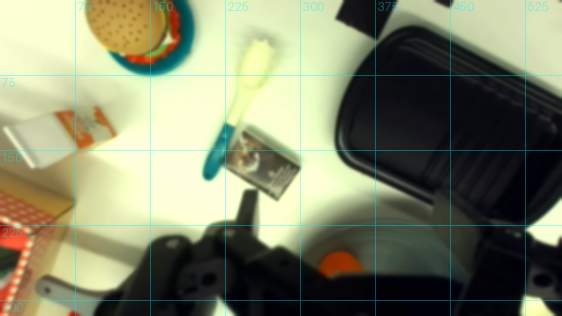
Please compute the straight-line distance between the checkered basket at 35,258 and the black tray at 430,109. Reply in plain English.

From the checkered basket at 35,258 to the black tray at 430,109 it is 0.425 m.

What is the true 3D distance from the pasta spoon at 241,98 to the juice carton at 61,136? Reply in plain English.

The distance separating the pasta spoon at 241,98 and the juice carton at 61,136 is roughly 0.167 m.

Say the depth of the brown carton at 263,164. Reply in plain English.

The scene depth at the brown carton at 263,164 is 0.349 m.

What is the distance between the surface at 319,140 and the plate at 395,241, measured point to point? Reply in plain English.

The segment joining the surface at 319,140 and the plate at 395,241 has a length of 0.152 m.

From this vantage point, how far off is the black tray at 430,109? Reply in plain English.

The black tray at 430,109 sits 0.341 m from the camera.

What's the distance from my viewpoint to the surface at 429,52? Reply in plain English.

The camera is separated from the surface at 429,52 by 0.322 m.

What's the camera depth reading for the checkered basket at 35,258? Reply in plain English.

From the lens, the checkered basket at 35,258 is about 0.314 m away.

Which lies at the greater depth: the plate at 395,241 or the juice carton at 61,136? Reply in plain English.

Given the plate at 395,241 and the juice carton at 61,136, the farther one from the lens is the plate.

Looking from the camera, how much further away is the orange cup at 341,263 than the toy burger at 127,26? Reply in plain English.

The depth offset of the orange cup at 341,263 relative to the toy burger at 127,26 is 0.087 m.

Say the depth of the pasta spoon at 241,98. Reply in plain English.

The picture puts the pasta spoon at 241,98 at a depth of 0.344 m.

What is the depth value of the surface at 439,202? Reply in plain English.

From the lens, the surface at 439,202 is about 0.152 m away.

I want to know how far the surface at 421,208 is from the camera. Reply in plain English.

From where the picture was taken, the surface at 421,208 is about 0.377 m away.

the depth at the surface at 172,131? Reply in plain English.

Along the camera's viewing axis, the surface at 172,131 is 0.362 m out.

